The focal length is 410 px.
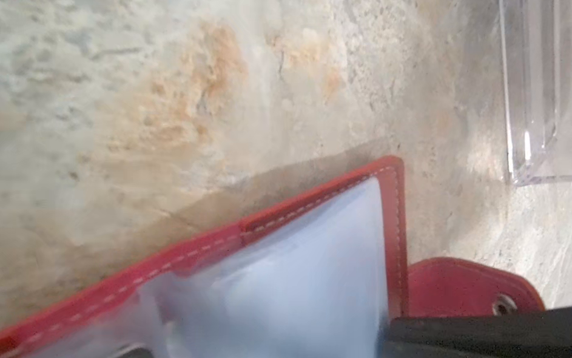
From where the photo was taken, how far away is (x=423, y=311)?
0.450 ft

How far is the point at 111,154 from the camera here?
0.07m

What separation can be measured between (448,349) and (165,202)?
79 millimetres

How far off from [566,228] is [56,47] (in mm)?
323

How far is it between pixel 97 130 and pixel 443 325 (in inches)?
3.72

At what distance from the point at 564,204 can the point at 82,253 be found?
30.2 centimetres

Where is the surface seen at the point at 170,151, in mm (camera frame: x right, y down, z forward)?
(-23, -5, 82)

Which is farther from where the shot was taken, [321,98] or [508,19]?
[508,19]

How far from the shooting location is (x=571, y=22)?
18.0 cm

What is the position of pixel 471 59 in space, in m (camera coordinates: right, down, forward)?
(0.073, -0.044, 0.160)

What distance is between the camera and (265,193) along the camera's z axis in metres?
0.10

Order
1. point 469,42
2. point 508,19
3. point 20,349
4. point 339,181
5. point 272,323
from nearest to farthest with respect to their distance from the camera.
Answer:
1. point 20,349
2. point 272,323
3. point 339,181
4. point 469,42
5. point 508,19

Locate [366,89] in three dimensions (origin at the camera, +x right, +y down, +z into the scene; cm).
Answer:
(2.3, -2.4, 11.9)

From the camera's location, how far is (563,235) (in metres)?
0.28

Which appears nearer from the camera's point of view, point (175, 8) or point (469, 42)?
point (175, 8)

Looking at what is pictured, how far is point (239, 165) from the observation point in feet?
0.30

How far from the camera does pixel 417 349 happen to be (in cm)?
10.7

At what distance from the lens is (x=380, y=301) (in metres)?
0.12

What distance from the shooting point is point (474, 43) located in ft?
0.52

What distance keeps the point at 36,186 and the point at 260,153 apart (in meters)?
0.04

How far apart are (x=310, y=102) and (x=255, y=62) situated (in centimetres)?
1.9

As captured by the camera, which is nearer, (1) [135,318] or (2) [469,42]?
(1) [135,318]

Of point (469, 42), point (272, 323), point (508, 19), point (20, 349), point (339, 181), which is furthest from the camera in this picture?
point (508, 19)
